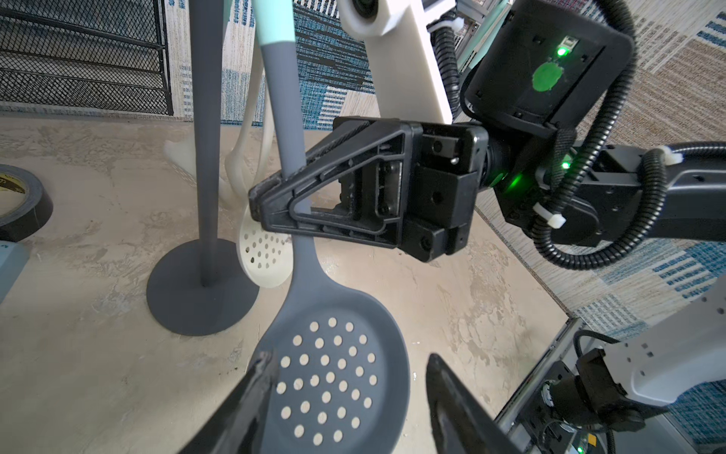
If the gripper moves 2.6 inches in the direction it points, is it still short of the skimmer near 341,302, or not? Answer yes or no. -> no
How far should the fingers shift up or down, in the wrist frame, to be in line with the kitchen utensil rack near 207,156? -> up 1.5 inches
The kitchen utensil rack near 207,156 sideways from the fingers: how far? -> left 4.5 inches
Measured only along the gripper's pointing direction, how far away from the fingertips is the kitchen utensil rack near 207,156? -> 5.5 inches
